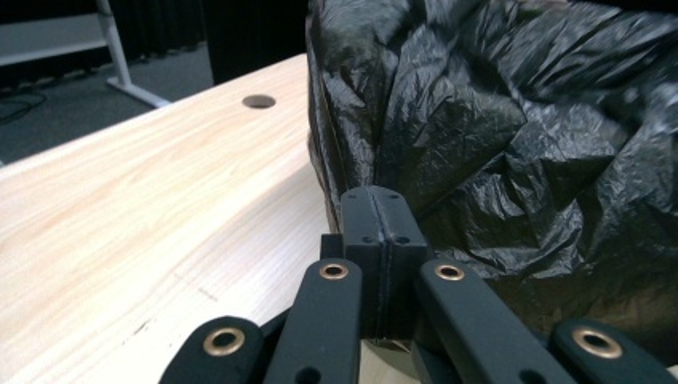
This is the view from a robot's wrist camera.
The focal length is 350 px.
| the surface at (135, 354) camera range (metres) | 0.22 |
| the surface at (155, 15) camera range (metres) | 2.21 |
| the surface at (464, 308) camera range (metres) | 0.06 |
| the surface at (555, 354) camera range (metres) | 0.05 |
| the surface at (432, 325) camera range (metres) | 0.07 |
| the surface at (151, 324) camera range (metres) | 0.24 |
